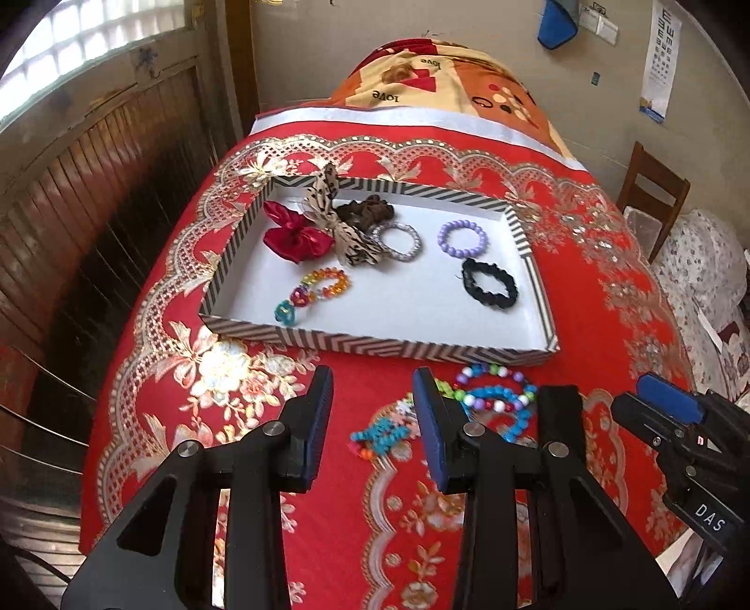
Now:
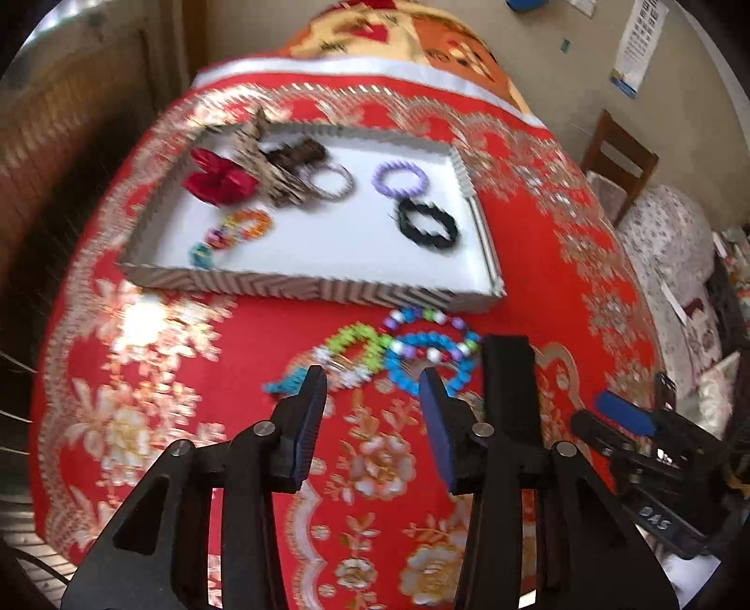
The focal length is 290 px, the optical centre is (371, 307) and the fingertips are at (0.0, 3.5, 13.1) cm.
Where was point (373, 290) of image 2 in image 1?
[449, 351]
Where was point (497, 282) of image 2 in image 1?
[552, 339]
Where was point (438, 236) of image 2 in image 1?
[499, 295]
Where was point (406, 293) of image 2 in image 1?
[477, 353]
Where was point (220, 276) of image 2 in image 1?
[309, 335]
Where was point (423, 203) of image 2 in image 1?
[485, 262]
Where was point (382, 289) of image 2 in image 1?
[457, 350]
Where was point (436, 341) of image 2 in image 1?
[500, 393]
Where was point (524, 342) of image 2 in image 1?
[573, 390]
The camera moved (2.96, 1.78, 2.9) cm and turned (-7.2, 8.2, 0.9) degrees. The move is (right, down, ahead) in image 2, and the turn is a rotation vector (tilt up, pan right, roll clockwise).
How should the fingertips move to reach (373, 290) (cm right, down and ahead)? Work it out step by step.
In image 1: (449, 351)
Lens distortion: too large to triangulate
Estimated depth ≈ 21.0 cm
Right of the camera = (x - centre x) · depth / focal length = (373 - 371) · 21.0 / 290 = 0.1 cm
Down from the camera = (y - centre y) · depth / focal length = (290 - 307) · 21.0 / 290 = -1.2 cm
Offset = (right, down, depth) - fingertips = (0.1, -1.2, 21.0) - (0.0, 3.5, 13.1) = (0.1, -4.7, 7.9) cm
Between the fingers? no
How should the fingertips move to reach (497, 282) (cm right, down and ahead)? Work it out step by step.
In image 1: (552, 339)
Lens distortion: too large to triangulate
Estimated depth ≈ 22.8 cm
Right of the camera ≈ 10.6 cm
Down from the camera ≈ -2.1 cm
Offset = (right, down, depth) - fingertips = (10.6, -2.1, 22.8) - (0.0, 3.5, 13.1) = (10.6, -5.6, 9.7) cm
Between the fingers? no
